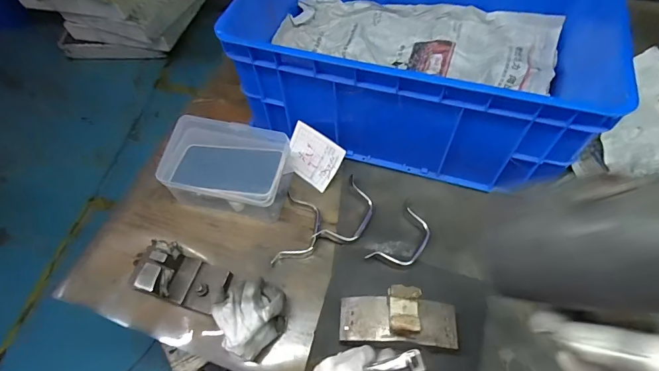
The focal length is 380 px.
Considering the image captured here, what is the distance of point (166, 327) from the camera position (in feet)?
1.689

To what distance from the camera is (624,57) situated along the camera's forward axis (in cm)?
45.3

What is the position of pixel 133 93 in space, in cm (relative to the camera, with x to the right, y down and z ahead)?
(-98.7, -46.3, 190.7)

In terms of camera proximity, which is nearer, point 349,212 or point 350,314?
point 350,314

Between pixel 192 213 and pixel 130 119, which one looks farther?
pixel 130 119

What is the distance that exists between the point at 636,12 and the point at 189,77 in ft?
6.277

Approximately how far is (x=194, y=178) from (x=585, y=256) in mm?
512

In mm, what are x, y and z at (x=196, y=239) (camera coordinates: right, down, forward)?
(-208, 85, 592)

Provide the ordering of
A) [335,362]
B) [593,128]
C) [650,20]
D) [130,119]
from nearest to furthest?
[335,362]
[593,128]
[650,20]
[130,119]

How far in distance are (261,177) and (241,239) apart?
105 mm

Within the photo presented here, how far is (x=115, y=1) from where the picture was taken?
1.718 metres

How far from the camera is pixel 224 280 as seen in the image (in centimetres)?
51.9

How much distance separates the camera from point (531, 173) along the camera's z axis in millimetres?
524

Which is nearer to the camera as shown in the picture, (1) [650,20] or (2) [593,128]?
(2) [593,128]

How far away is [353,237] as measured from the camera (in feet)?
1.809

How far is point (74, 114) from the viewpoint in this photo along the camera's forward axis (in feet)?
6.151

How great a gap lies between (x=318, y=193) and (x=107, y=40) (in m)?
1.863

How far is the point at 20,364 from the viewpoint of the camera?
4.150 feet

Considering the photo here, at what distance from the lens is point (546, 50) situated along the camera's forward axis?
2.232 ft

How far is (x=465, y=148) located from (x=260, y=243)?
13.37 inches

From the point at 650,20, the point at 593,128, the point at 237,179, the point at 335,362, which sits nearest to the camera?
the point at 335,362

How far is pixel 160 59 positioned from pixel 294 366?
202.4 cm

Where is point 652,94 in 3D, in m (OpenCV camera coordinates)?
(0.583, -0.165, 0.684)
